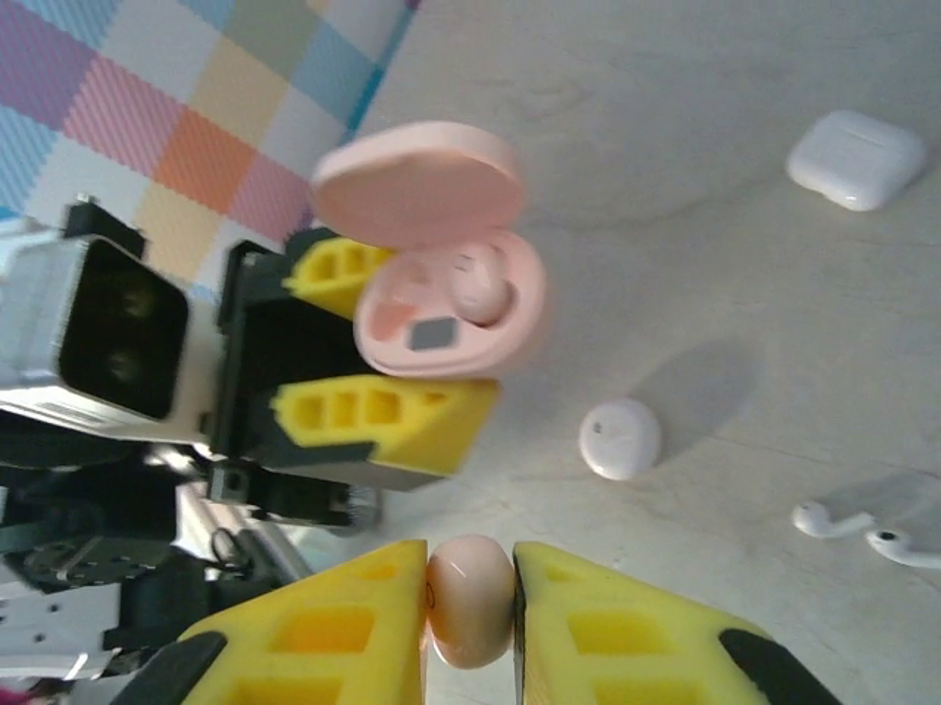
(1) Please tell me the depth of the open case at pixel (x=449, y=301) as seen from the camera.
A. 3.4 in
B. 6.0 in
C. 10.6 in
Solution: B
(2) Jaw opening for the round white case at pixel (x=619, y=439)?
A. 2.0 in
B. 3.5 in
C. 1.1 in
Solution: A
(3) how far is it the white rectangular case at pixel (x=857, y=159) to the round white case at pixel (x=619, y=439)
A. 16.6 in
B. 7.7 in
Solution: B
